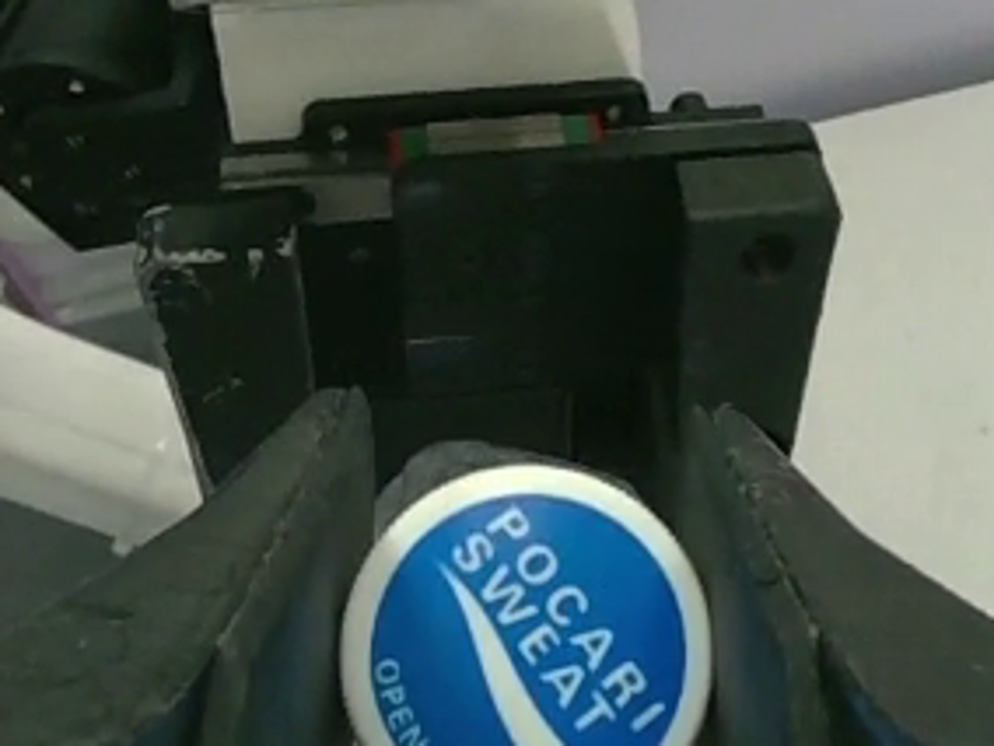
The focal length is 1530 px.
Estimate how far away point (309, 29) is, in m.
0.211
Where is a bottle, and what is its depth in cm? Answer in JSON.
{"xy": [530, 618], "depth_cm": 11.3}
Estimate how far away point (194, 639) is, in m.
0.087
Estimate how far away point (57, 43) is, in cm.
31.1
